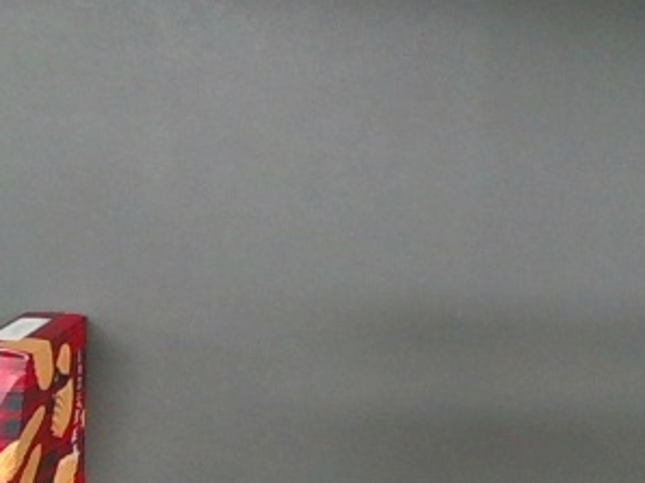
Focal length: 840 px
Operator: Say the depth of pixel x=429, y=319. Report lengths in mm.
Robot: 532 mm
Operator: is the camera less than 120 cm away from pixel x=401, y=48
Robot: yes
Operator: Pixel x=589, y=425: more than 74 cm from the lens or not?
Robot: no
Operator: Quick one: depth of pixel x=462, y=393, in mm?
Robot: 537 mm
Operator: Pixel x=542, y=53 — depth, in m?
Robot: 0.517 m
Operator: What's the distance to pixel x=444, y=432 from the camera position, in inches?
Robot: 21.2 in
